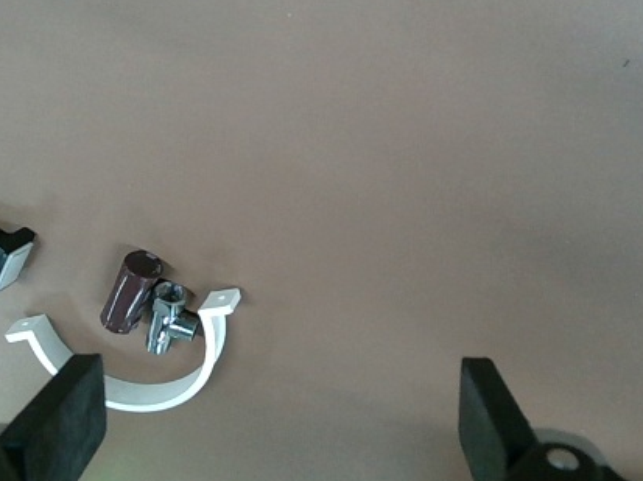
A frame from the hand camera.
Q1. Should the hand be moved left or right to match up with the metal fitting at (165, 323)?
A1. left

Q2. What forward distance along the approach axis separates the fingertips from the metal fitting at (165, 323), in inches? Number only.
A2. 11.3

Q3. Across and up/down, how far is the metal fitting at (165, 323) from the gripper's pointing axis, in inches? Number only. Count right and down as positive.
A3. [-4.2, 3.4]

